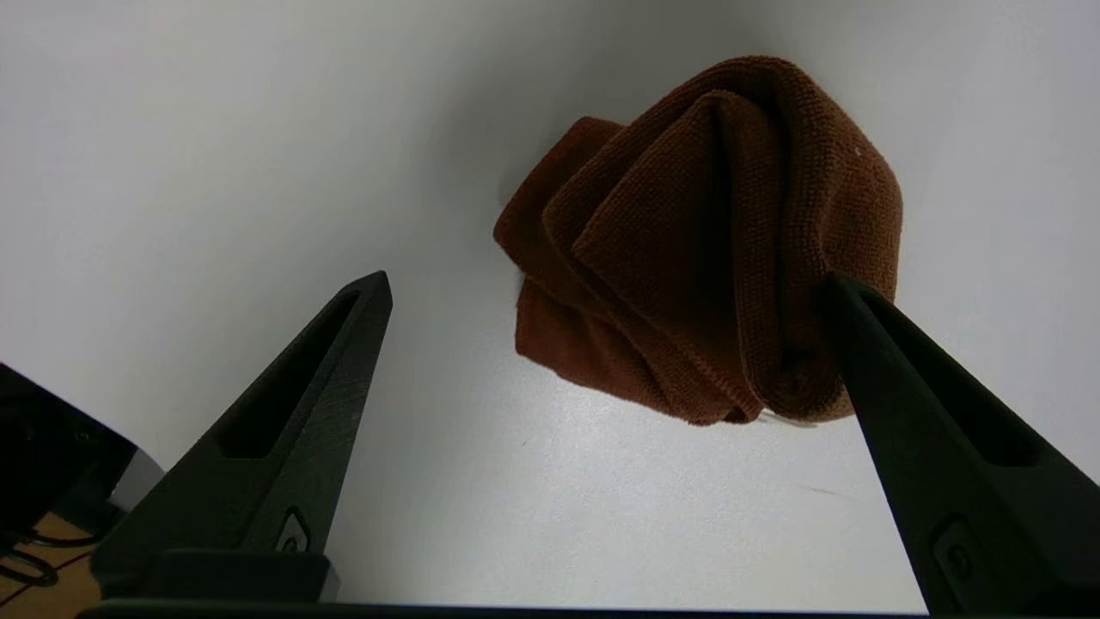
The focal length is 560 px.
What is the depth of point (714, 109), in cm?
13.2
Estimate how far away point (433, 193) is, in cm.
21.0
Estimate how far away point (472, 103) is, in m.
0.203
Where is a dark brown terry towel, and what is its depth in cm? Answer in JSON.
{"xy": [681, 222], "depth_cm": 14.3}
